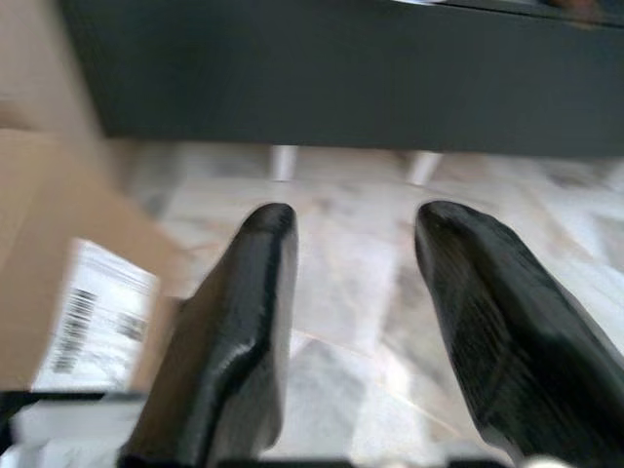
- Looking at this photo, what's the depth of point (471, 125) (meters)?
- ~0.819 metres.
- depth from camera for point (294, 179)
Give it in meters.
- ~1.039 metres.
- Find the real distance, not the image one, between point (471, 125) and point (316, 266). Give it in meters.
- ~0.450 metres.
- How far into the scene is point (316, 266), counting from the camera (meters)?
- ~0.904 metres.
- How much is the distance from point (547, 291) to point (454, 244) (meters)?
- ~0.018 metres.
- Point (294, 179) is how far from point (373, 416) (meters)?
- ~0.591 metres.
